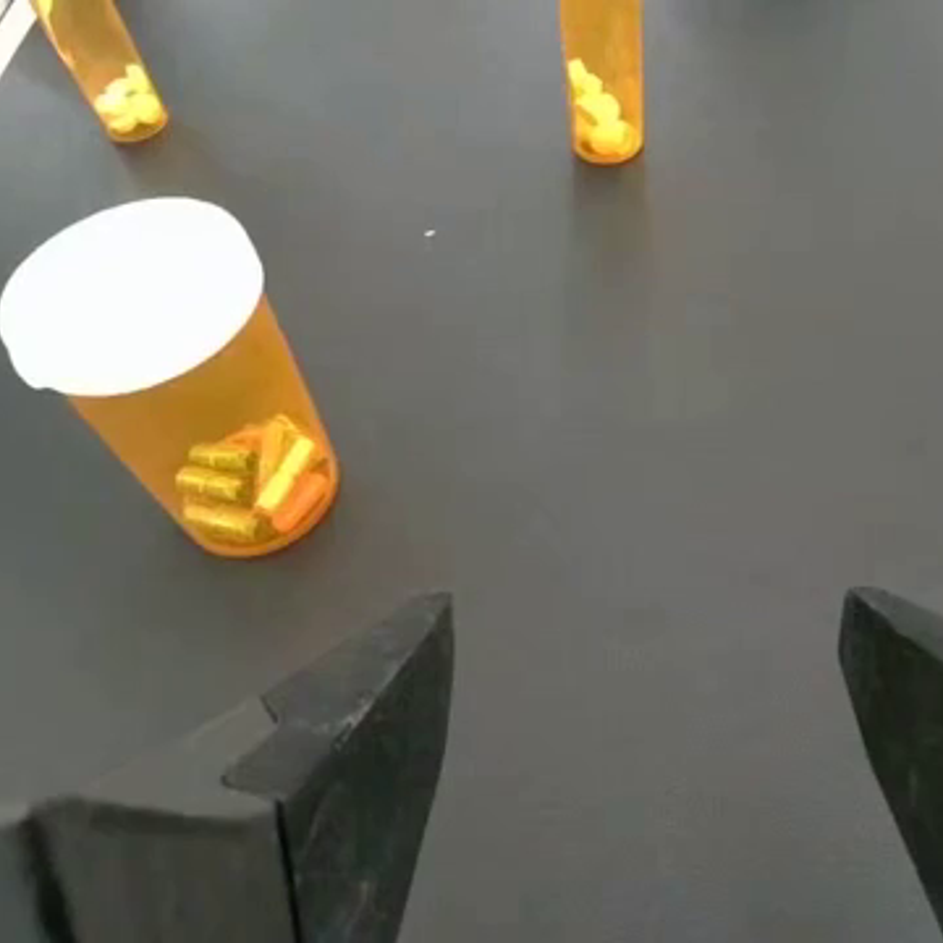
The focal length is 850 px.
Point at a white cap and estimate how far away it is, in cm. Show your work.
Position in the image: (132, 292)
Edge pixels: (10, 357), (247, 239)
Apparent span = sqrt((247 - 10)**2 + (357 - 239)**2) = 265 px
Real span ~ 4.5 cm
Distance from the camera = focal length * real span / apparent span = 850 * 4.5 / 265 = 14.4 cm
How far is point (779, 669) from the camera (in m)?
0.167
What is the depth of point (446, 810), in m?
0.157
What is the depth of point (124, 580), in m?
0.191
